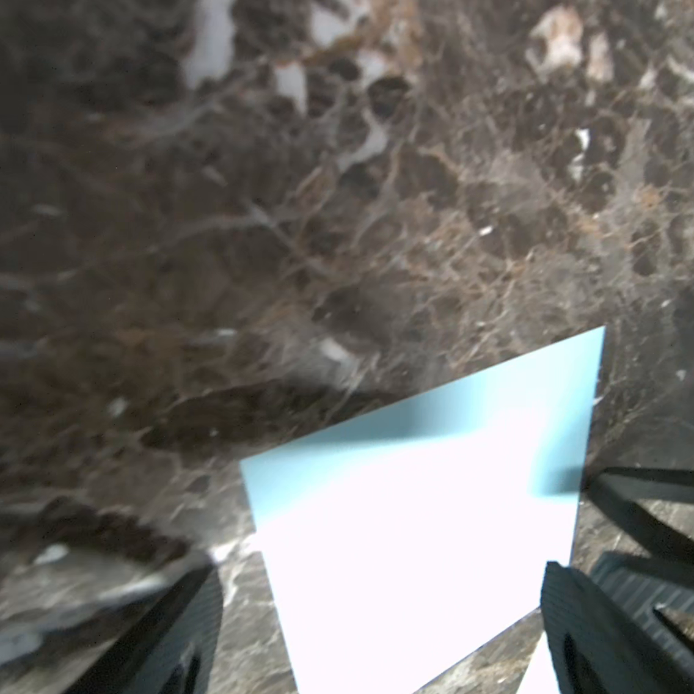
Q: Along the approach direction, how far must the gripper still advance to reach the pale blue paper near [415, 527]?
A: 2.6 cm
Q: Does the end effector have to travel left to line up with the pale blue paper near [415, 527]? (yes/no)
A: No
